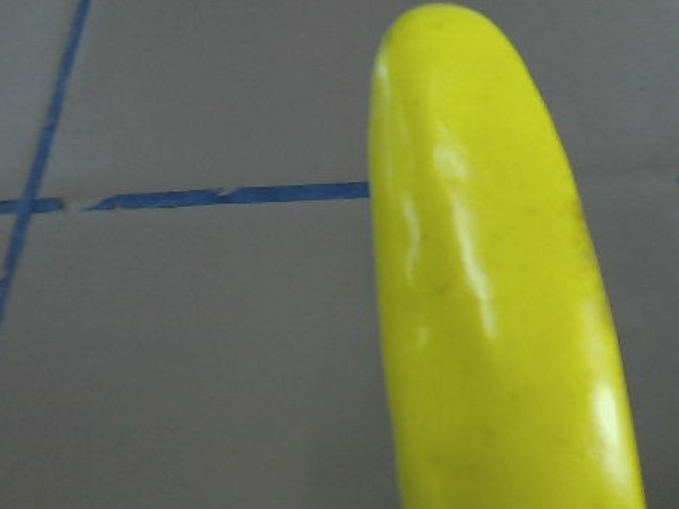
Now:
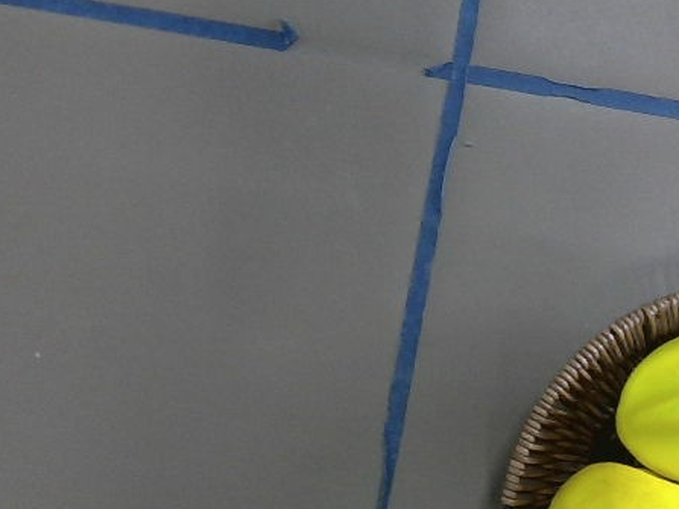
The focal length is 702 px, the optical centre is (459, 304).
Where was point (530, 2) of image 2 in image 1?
out of view
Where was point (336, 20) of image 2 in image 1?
[576, 153]
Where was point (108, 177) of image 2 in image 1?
[373, 346]
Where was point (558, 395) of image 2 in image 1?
out of view
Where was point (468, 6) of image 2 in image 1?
out of view
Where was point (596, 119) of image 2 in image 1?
out of view
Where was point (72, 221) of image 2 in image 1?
[342, 397]
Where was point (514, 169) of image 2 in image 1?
out of view
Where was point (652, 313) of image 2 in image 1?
out of view
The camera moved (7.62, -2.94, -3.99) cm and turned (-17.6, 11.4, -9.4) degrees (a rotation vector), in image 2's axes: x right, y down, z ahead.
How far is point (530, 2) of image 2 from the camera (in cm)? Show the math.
Match in image 1: out of view, so can't triangulate
Estimated depth ≈ 37.2 cm
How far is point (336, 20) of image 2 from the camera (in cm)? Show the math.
Match in image 1: (576, 153)
Lens distortion: small
Corrected for the turn = (576, 153) rotated by (17.6, -11.4, 9.4) degrees = (485, -79)
Parallax in x = 485 − 336 = 149 px
Pixels from centre = 485 − 459 = 26 px
Depth = (focal length × move right − pixels from centre × move ahead) / parallax = (702 × 7.62 − 26 × (-3.99)) / 149 = (5349.24 − (-103.74)) / 149 = 5452.98 / 149 = 36.6 cm
